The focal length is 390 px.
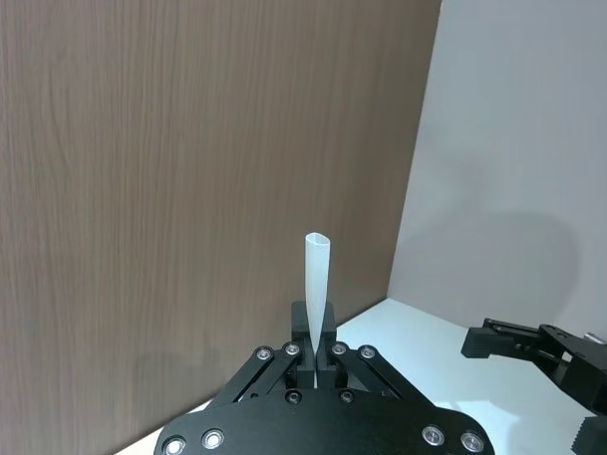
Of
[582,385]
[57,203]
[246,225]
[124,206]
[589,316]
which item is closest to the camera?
[582,385]

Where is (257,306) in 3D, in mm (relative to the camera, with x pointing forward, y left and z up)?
(535, 62, -107)

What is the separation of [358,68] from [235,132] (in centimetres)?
24.9

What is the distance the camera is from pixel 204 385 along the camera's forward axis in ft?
1.619

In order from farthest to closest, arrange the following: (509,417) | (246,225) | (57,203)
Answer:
(509,417) → (246,225) → (57,203)

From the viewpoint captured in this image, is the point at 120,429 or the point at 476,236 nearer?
the point at 120,429

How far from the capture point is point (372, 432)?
129mm

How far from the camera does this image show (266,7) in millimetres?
411

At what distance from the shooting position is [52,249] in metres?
0.308

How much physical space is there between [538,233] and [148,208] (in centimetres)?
64.1

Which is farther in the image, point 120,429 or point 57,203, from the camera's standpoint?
point 120,429

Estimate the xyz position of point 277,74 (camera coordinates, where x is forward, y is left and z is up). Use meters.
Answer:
(0.450, 0.030, 0.176)

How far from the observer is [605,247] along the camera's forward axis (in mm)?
628

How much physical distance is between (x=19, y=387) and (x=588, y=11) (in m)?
0.850

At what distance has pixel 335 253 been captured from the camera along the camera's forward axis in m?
0.663

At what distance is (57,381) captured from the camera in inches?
13.35

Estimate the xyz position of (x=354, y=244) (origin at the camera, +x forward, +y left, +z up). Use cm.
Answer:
(70.7, -9.1, -3.0)

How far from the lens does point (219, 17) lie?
0.370 m

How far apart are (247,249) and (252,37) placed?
241 millimetres

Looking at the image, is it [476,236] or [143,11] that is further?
[476,236]

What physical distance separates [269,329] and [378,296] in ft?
1.166

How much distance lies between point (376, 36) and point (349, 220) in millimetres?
289

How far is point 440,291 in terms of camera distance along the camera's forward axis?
32.03 inches
